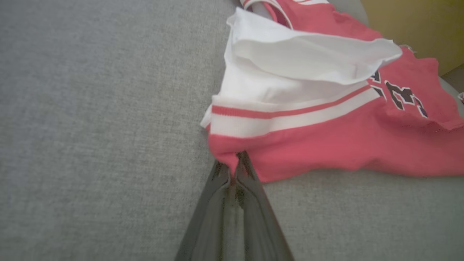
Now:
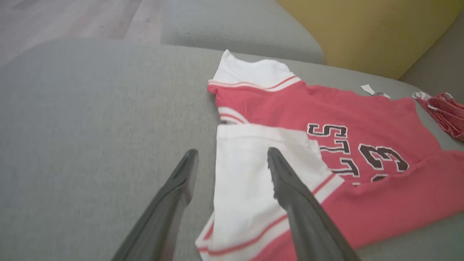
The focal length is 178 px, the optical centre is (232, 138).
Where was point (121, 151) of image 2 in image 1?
[110, 42]
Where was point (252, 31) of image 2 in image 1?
out of view
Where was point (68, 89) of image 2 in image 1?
out of view
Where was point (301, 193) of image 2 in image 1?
on the gripper
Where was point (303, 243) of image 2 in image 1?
on the gripper
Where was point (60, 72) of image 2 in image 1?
out of view
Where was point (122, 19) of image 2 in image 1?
out of view
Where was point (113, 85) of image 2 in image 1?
out of view
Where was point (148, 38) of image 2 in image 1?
out of view
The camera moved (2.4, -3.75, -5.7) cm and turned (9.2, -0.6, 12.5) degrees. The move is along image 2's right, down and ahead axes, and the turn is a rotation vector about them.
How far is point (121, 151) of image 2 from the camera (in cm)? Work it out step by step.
Match in image 1: (110, 42)
Lens distortion: small
Corrected for the turn = (110, 42) rotated by (-9.2, 0.6, -12.5) degrees = (106, 102)
Disparity in y = 102 - 151 = -49 px
Pixels from centre = 102 - 138 = -36 px
Depth = (focal length * move down - pixels from centre * move ahead) / disparity = (178 * (-3.75) - (-36) * (-5.7)) / (-49) = (-667.5 - 205.2) / (-49) = -872.7 / (-49) = 17.8 cm
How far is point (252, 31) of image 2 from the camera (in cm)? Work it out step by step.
Match in image 1: out of view, so can't triangulate
Depth ~ 54.0 cm
